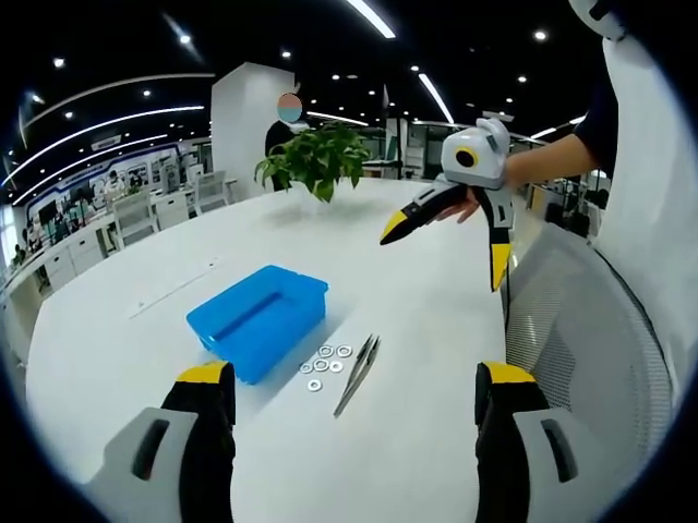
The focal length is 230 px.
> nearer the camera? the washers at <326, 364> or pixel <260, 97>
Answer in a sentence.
Of the two, the washers at <326, 364> and pixel <260, 97>, the one nearest the camera is the washers at <326, 364>.
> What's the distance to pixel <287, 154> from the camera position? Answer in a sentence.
Seen from the camera, pixel <287, 154> lies at a depth of 69.4 centimeters.
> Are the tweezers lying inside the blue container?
No, the tweezers are lying on the white table outside the blue container.
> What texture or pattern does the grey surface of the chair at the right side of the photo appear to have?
It appears to have a fine mesh-like pattern.
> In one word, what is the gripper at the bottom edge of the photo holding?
Nothing
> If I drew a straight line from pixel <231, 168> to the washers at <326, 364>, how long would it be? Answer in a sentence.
The distance of pixel <231, 168> from the washers at <326, 364> is about 346.5 centimeters.
